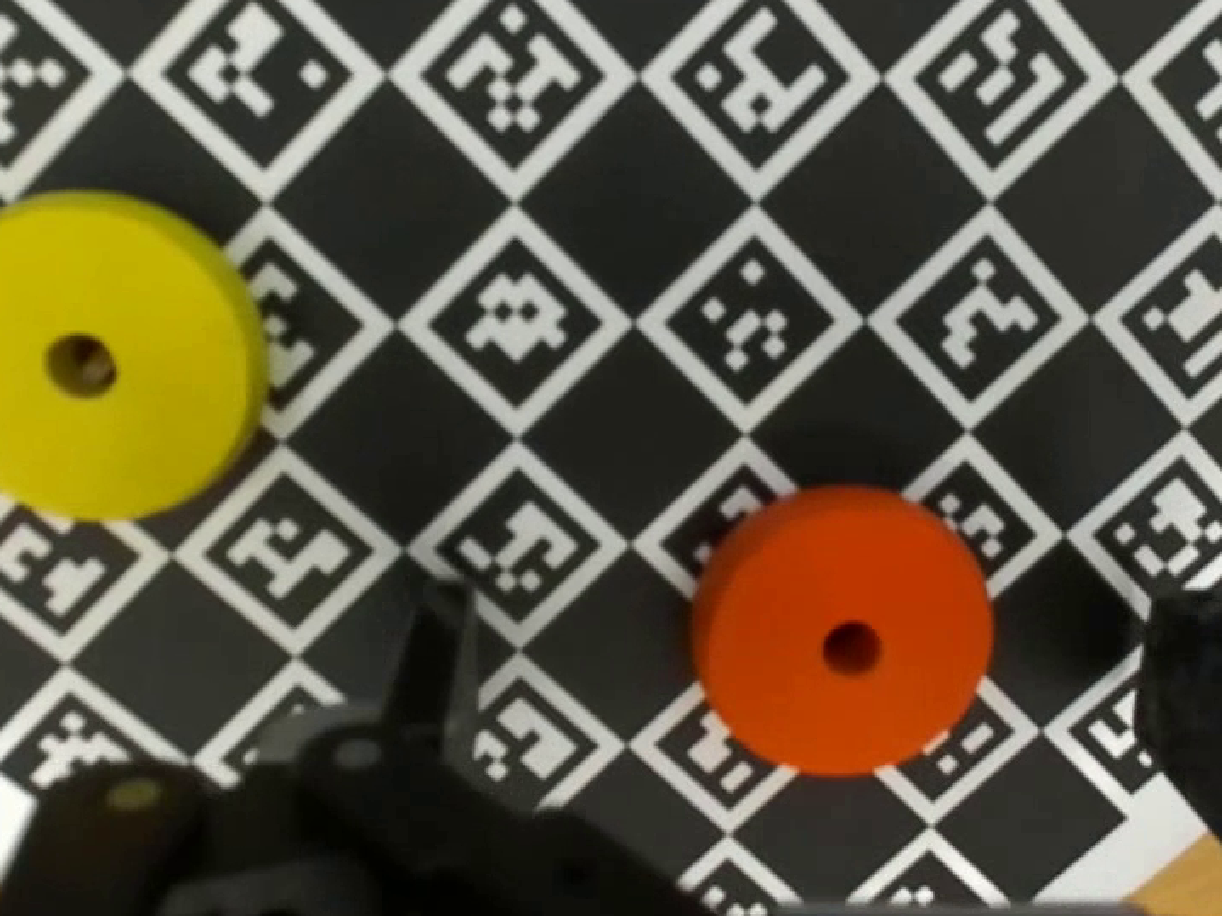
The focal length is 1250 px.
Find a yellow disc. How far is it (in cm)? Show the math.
Position in the image: (89, 299)
Endpoints: (19, 501), (165, 210)
Size in the image = √((165 − 19)² + (501 − 210)²) = 326 px
Actual size ≈ 3.6 cm
Distance from the camera = focal length × actual size / size in the image = 1250 × 3.6 / 326 = 13.8 cm
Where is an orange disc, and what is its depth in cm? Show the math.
Position in the image: (842, 590)
Endpoints: (689, 631), (995, 631)
Size in the image = 995 − 689 = 306 px
Actual size ≈ 3.7 cm
Distance from the camera = focal length × actual size / size in the image = 1250 × 3.7 / 306 = 15.1 cm
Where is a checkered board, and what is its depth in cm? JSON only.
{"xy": [514, 204], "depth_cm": 14.3}
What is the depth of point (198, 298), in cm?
13.3
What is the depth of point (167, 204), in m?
0.140
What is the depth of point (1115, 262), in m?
0.150
